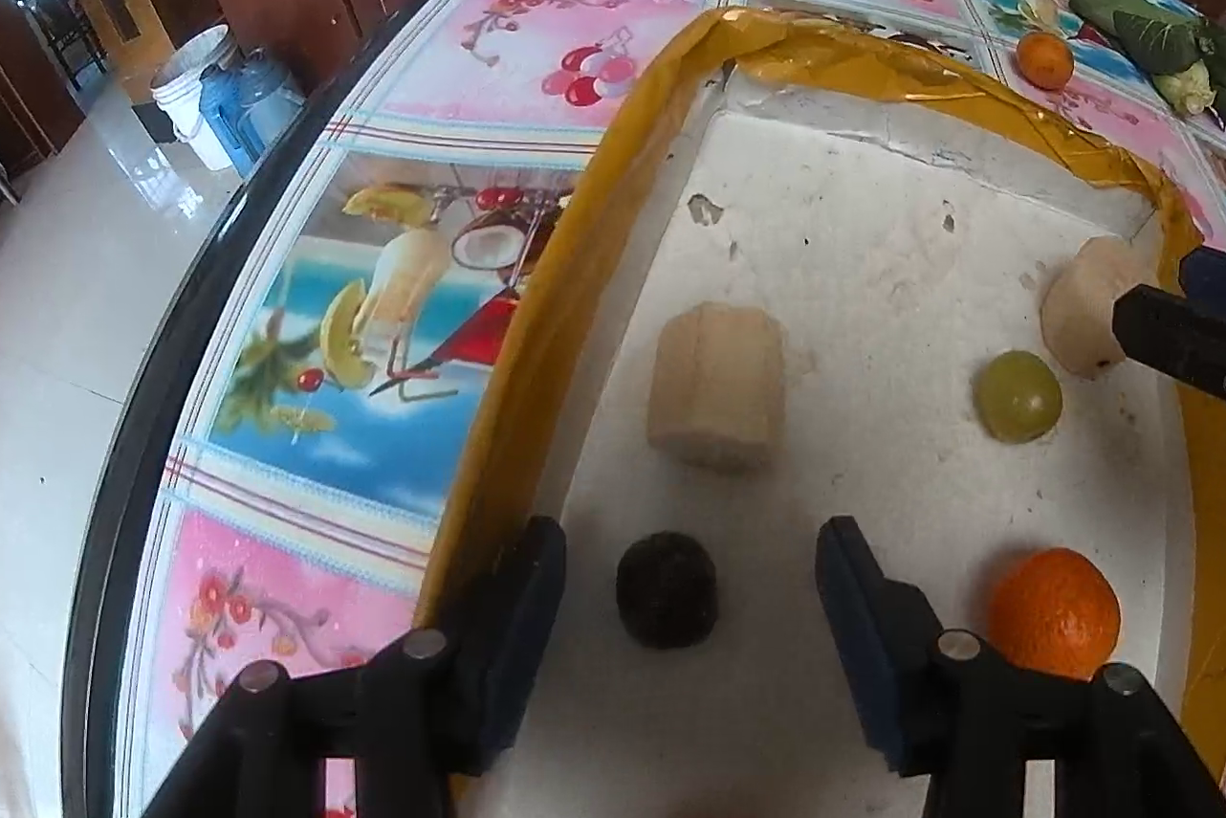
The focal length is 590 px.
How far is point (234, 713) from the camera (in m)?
0.054
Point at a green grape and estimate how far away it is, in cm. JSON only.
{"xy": [1016, 396], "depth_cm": 13.8}
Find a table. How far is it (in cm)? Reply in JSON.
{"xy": [526, 45], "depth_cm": 23.4}
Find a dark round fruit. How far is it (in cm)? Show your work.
Position in the image: (667, 602)
Opposite edges: (615, 590), (717, 590)
Size in pixels = 717 - 615 = 102 px
Actual size ~ 2.1 cm
Depth = focal length * actual size / size in pixels = 590 * 2.1 / 102 = 12.1 cm
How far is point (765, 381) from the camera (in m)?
0.126
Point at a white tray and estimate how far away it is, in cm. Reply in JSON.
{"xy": [889, 255], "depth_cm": 17.7}
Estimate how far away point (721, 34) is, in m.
0.162
